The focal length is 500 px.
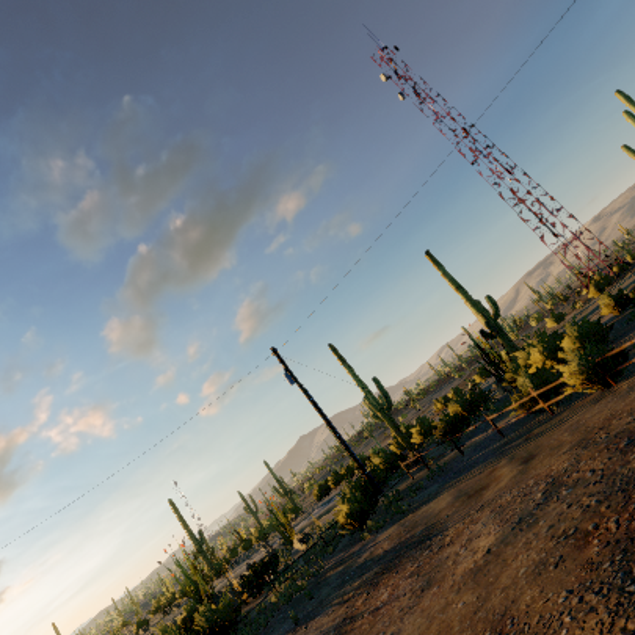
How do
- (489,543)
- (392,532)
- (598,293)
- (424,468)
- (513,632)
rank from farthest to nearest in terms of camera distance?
(598,293), (424,468), (392,532), (489,543), (513,632)

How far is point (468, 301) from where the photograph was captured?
2960cm

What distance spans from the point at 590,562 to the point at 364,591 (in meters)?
7.48

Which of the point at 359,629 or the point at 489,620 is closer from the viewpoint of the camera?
the point at 489,620

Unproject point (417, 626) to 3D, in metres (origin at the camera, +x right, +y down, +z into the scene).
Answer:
(1.55, 4.79, 7.80)

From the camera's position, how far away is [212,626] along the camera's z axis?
694 inches

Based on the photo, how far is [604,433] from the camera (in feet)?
34.5

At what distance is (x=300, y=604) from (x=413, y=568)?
6375mm

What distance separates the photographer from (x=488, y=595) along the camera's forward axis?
7014mm

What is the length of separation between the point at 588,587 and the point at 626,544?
739 mm

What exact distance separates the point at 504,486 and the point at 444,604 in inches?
199

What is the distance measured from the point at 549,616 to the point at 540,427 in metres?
11.4

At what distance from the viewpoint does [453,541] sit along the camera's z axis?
10.9 m

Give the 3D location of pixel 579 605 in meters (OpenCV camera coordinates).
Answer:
(2.73, 3.02, 5.31)

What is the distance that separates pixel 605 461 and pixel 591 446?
1.55 metres

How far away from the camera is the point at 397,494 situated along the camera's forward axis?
22.7 metres

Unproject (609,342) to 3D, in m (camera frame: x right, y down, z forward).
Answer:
(12.39, 1.09, 21.61)

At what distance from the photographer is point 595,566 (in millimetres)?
5812

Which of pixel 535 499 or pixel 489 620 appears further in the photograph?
pixel 535 499

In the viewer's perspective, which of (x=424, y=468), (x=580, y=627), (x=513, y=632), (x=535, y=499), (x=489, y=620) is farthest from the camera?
(x=424, y=468)

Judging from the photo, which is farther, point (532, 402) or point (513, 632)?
point (532, 402)

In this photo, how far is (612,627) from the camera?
15.1ft

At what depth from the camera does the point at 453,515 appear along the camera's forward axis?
13150 mm
